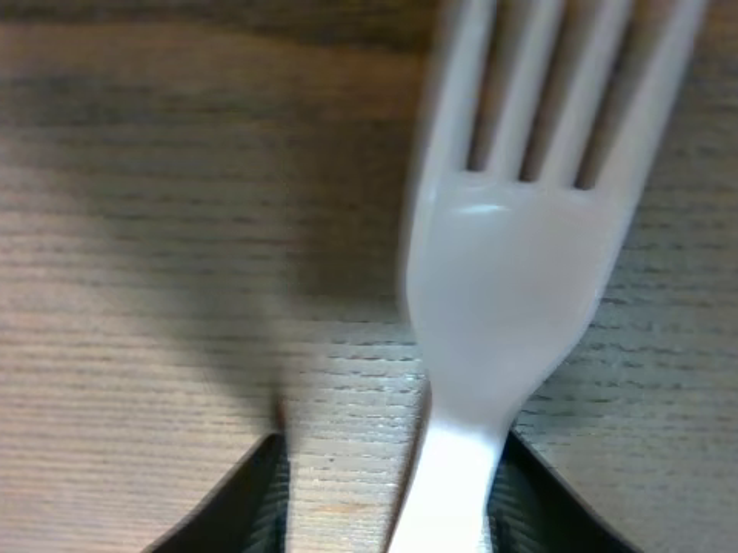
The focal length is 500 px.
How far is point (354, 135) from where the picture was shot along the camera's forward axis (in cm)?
6.2

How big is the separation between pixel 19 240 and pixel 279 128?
46 mm

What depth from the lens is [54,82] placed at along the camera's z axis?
0.06 m

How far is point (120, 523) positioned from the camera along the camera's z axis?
0.434 feet

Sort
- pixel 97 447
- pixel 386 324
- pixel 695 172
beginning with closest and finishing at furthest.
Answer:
pixel 695 172
pixel 386 324
pixel 97 447

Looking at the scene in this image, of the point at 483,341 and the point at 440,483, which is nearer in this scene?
the point at 483,341

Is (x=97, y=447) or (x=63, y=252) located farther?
(x=97, y=447)

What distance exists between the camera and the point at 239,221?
7.2 centimetres

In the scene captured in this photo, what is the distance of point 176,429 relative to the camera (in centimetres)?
10.4

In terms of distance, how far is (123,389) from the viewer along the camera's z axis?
0.10 meters

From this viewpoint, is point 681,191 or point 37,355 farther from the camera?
point 37,355

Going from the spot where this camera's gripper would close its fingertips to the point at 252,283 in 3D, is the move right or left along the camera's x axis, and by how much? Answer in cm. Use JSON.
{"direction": "left", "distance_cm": 2.3}

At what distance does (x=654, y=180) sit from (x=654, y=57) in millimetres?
15

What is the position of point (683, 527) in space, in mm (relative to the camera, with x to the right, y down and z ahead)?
(71, 57, 107)

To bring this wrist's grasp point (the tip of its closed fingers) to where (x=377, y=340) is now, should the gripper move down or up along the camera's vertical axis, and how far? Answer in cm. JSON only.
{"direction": "up", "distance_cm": 2.3}

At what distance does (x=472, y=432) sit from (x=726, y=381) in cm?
4.3

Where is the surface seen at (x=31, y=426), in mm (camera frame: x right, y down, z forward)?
(-71, 32, 109)

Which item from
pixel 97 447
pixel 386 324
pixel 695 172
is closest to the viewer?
pixel 695 172

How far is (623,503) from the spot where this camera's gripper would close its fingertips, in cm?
5.3

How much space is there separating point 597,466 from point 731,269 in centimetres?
5.0

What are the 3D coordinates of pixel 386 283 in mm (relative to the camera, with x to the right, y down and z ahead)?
(3, 1, 75)

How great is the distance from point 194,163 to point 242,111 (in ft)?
0.03

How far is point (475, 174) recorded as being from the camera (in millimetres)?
61

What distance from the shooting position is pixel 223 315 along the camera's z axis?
0.08m

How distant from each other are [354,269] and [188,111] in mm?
30

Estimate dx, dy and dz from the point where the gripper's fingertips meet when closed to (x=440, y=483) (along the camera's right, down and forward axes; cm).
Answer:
(0.9, 0.6, 0.1)

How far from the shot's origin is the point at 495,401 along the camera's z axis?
83mm
